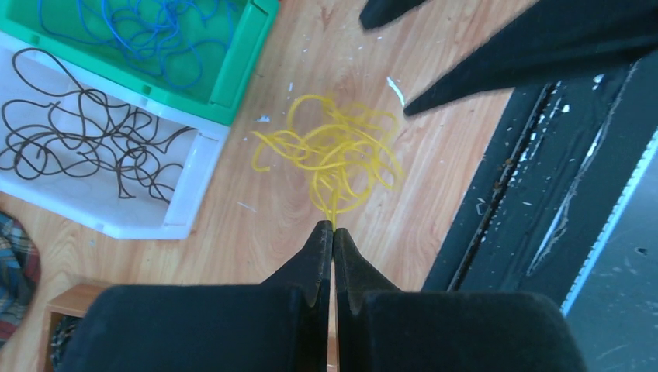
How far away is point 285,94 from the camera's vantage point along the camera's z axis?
13.29 inches

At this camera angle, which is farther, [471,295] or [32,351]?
[32,351]

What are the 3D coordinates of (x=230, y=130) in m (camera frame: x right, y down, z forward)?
(-0.107, -0.060, 0.343)

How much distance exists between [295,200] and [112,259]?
212 millimetres

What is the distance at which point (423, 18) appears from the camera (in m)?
0.33

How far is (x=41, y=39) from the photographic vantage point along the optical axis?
25.1cm

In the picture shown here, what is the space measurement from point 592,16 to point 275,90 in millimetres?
288

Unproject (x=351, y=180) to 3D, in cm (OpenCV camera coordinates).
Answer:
(1.8, -0.9, 35.3)

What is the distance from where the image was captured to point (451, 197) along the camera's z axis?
35.8 centimetres

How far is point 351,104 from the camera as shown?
0.34 meters

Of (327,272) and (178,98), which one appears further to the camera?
(178,98)

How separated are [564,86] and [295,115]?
0.28 meters

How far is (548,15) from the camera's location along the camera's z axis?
0.282 ft

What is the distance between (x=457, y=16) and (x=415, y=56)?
56 millimetres

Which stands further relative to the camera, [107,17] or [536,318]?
[107,17]

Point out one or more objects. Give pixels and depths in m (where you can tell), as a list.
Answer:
- yellow cables (337, 155)
- green bin (244, 58): 0.296 m
- white bin (190, 177): 0.309 m

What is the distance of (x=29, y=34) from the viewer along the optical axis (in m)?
0.25

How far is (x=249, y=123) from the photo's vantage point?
0.34 meters
